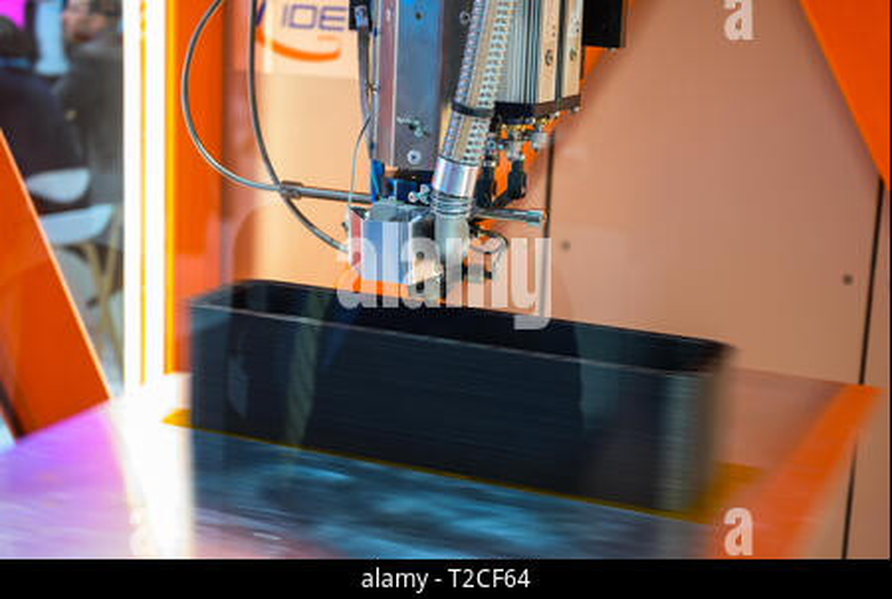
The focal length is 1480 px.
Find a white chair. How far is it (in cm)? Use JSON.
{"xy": [84, 239], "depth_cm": 474.1}
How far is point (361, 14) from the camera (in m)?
2.412
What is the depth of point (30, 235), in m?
2.988
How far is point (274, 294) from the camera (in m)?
2.608
